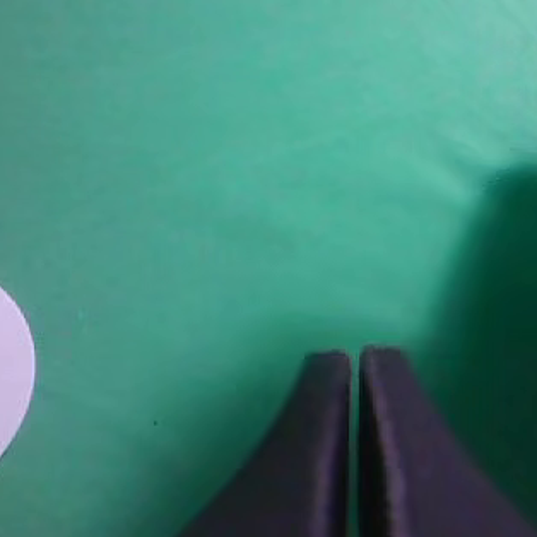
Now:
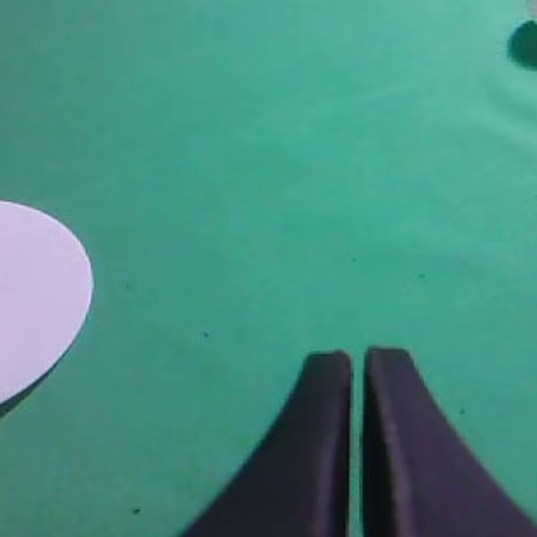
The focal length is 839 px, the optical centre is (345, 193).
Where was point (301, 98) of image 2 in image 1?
[246, 137]
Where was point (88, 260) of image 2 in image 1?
[28, 332]
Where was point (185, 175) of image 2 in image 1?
[126, 228]
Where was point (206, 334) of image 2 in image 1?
[154, 422]
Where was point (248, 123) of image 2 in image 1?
[191, 166]
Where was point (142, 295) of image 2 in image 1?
[87, 374]
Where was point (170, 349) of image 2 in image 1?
[118, 440]
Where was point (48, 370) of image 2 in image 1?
out of view
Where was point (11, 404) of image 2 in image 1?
out of view
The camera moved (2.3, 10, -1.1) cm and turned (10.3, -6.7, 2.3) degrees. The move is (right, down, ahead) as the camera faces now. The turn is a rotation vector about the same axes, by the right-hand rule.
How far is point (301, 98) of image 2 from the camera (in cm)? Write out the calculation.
Same point in image 1: (246, 137)
Lens distortion: small
With the camera's turn undone = (246, 137) rotated by (-10.3, 6.7, -2.3) degrees = (345, 290)
Disparity in y = 290 - 98 = 192 px
Pixels from centre = 290 - 193 = 97 px
Depth = (focal length · move down - pixels from centre · move ahead) / disparity = (839 · 10 - 97 · (-1.1)) / 192 = (8390 - (-106.7)) / 192 = 8496.7 / 192 = 44.3 cm
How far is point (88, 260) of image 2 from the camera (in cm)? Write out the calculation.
Same point in image 1: (28, 332)
Lens distortion: small
With the camera's turn undone = (28, 332) rotated by (-10.3, 6.7, -2.3) degrees = (133, 496)
Disparity in y = 496 - 260 = 236 px
Pixels from centre = 496 - 193 = 303 px
Depth = (focal length · move down - pixels from centre · move ahead) / disparity = (839 · 10 - 303 · (-1.1)) / 236 = (8390 - (-333.3)) / 236 = 8723.3 / 236 = 37.0 cm
